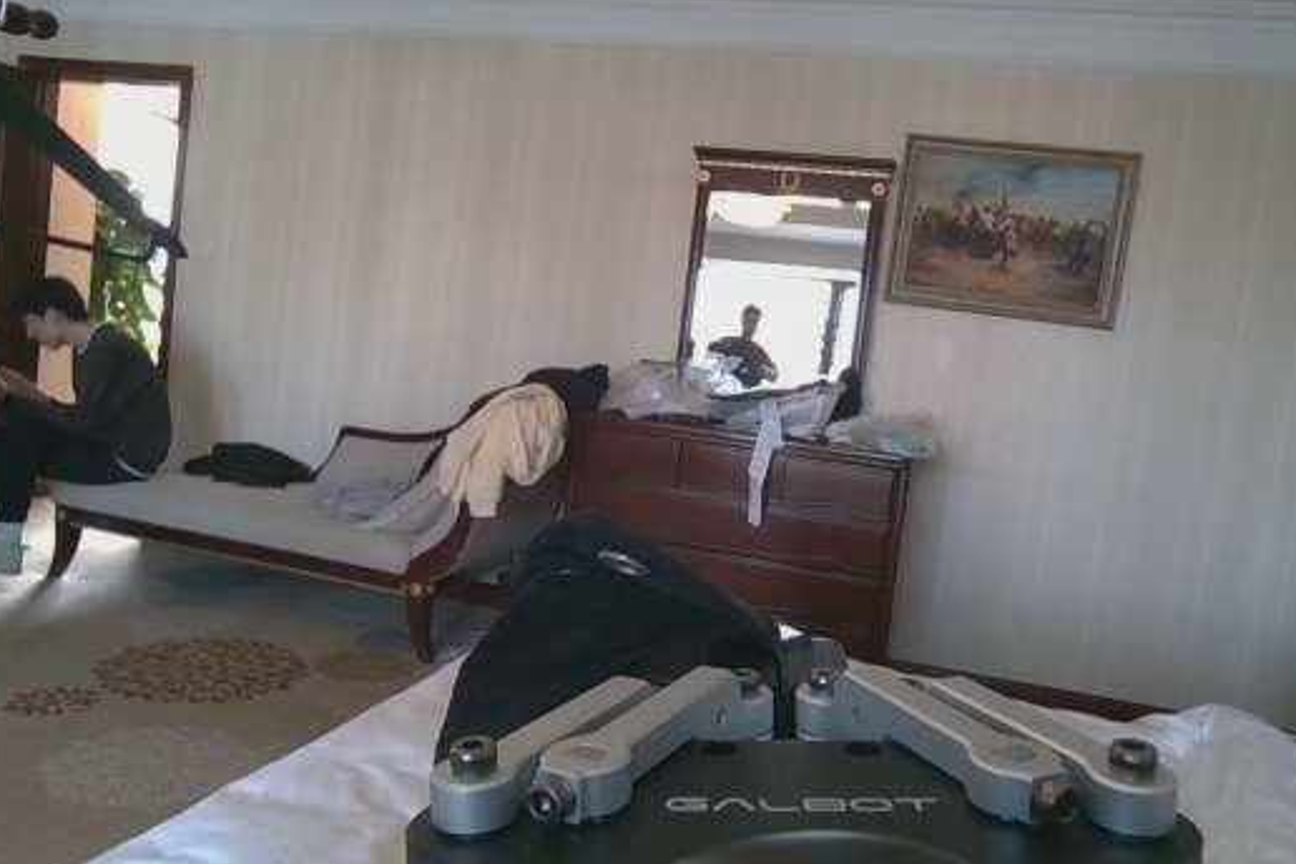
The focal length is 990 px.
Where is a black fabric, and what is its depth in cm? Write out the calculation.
Position in the image: (254, 465)
Edges: (187, 464), (302, 464)
Size in pixels = 302 - 187 = 115 px
Real size ≈ 46.4 cm
Distance = focal length * real size / size in pixels = 990 * 46.4 / 115 = 399.4 cm
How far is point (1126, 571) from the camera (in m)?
3.505
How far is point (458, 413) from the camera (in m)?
4.094
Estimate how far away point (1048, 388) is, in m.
3.543
